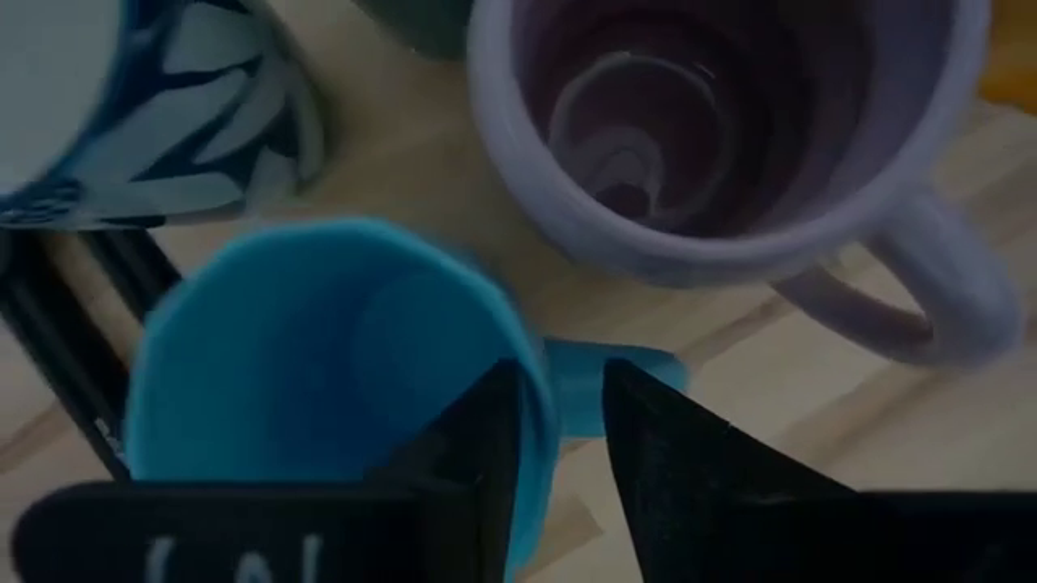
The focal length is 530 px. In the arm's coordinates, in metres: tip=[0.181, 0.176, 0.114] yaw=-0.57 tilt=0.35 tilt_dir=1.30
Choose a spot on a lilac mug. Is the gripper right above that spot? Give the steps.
Lilac mug: pixel (731, 131)
Going straight down, the gripper lands at: (575, 333)
Gap right in the picture ~ 0.055 m
Gap up in the picture ~ 0.076 m
Picture right, in the arm's axes = (cos(yaw), sin(yaw)) = (cos(-0.57), sin(-0.57)) = (0.842, -0.540)
Picture up, in the arm's axes = (-sin(yaw), cos(yaw)) = (0.540, 0.842)
Move = gap right * picture right + gap up * picture up = 0.055 * (0.842, -0.540) + 0.076 * (0.540, 0.842) = (0.087, 0.034) m
Goal = tip + move = (0.181, 0.176) + (0.087, 0.034) = (0.268, 0.210) m
Distance to move = sqrt(0.087**2 + 0.034**2) = 0.093 m
Lined up (within 0.02 m)? 0.093 >= 0.02, so no
